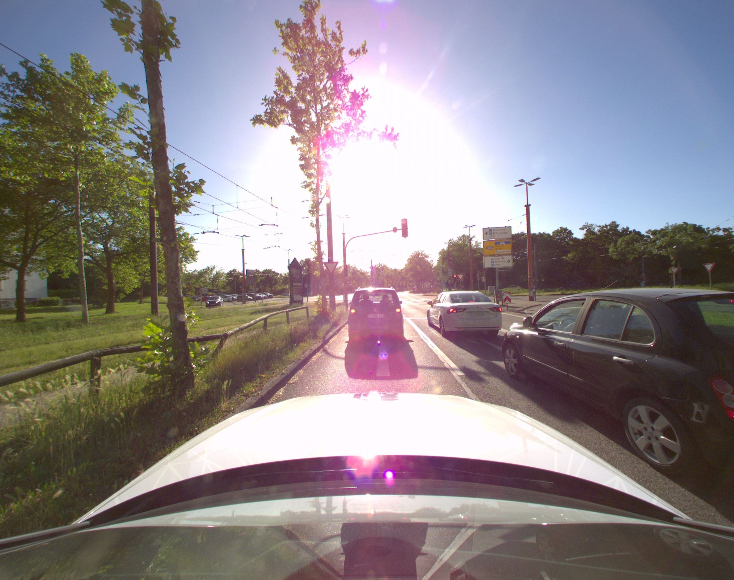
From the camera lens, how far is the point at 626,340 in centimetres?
297

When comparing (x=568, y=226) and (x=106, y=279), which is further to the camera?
(x=568, y=226)

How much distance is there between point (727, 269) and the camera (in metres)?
50.6

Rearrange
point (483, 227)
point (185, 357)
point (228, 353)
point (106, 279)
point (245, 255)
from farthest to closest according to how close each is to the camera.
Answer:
point (245, 255), point (106, 279), point (483, 227), point (228, 353), point (185, 357)

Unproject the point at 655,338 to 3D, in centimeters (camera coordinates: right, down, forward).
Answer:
(251, 43, 243)

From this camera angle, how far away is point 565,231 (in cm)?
6607

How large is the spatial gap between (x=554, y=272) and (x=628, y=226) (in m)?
15.7

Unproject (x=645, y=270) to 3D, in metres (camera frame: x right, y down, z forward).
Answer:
(55.60, -3.64, 55.85)

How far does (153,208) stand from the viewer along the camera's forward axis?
3.73m

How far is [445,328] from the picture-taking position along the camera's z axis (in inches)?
340

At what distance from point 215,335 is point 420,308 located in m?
18.1

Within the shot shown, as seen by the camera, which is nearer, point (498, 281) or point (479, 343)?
point (479, 343)

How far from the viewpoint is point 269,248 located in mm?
22565

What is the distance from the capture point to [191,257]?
2972cm

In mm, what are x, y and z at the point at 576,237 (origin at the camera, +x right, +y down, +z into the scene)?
(48743, -12093, 65599)

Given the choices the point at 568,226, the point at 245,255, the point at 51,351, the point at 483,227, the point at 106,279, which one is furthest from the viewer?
the point at 568,226

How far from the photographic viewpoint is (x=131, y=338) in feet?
29.0

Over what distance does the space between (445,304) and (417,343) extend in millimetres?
1828

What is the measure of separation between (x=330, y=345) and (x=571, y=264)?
243 ft

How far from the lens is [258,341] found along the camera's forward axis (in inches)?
217

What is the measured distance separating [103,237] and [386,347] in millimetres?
30449

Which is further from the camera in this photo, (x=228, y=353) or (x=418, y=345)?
(x=418, y=345)

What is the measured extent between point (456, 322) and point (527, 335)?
13.5 ft
